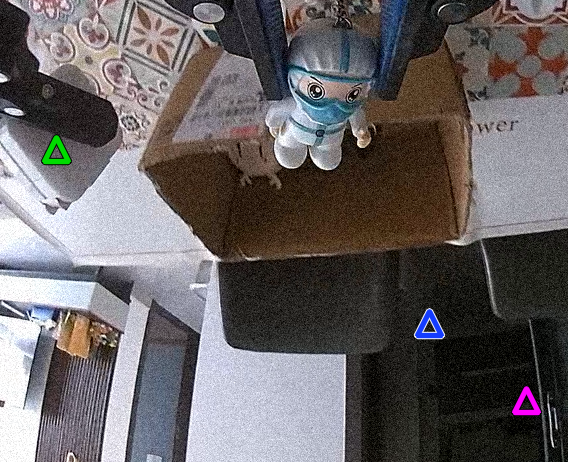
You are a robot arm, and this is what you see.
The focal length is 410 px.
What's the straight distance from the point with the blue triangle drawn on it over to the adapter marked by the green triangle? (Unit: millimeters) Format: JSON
{"estimate_mm": 1715}
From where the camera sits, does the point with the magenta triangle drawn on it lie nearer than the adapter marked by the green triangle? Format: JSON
{"estimate": false}
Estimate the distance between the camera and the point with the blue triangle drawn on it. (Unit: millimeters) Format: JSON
{"estimate_mm": 1636}
